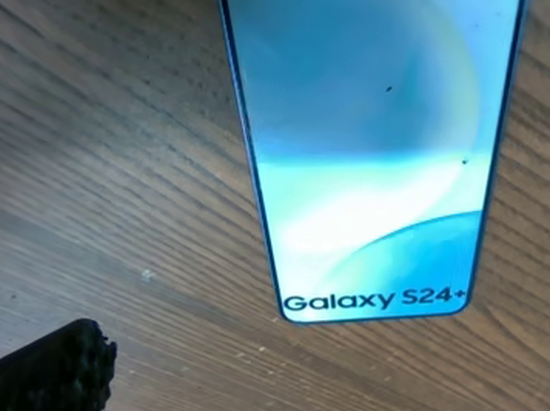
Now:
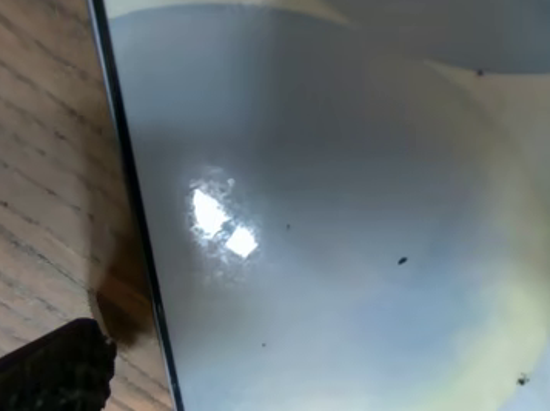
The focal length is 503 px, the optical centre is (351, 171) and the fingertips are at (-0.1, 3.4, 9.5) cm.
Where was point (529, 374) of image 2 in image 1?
[468, 157]
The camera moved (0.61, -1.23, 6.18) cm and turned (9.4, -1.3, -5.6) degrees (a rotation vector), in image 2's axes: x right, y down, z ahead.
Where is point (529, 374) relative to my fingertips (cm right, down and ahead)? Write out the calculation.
Same point in image 1: (468, 157)
Lens distortion: small
With the camera's turn undone = (468, 157) rotated by (-9.4, 1.3, 5.6) degrees = (478, 252)
Disparity in y = 252 - 374 = -122 px
Pixels from centre = 252 - 171 = 81 px
Depth = (focal length * move down - pixels from centre * move ahead) / disparity = (503 * (-1.23) - 81 * 6.18) / (-122) = (-618.69 - 500.58) / (-122) = -1119.27 / (-122) = 9.2 cm
Right of the camera = (x - centre x) * depth / focal length = (529 - 351) * 9.2 / 503 = 3.3 cm
Down from the camera = (y - centre y) * depth / focal length = (374 - 171) * 9.2 / 503 = 3.7 cm
From the fingertips = (right, down, depth) - fingertips = (3.3, 3.7, 9.2) - (-0.1, 3.4, 9.5) = (3.4, 0.3, -0.3) cm
Is that point where the fingertips would close? maybe
